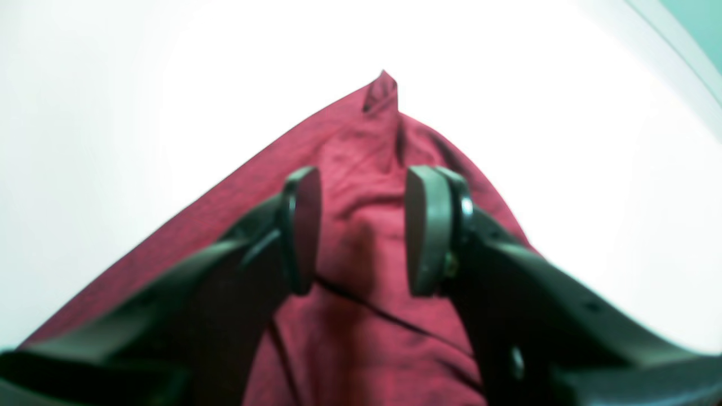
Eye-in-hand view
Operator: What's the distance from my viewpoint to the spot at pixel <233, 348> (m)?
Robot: Roughly 0.070m from the viewpoint.
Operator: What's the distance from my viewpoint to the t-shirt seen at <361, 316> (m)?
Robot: Roughly 0.153m from the viewpoint.
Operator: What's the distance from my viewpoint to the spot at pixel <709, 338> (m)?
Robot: Roughly 0.209m from the viewpoint.
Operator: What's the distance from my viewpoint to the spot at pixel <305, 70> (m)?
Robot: Roughly 0.183m from the viewpoint.
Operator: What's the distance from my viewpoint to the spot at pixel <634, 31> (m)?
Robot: Roughly 0.286m from the viewpoint.
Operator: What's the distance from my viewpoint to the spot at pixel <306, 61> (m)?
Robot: Roughly 0.185m from the viewpoint.
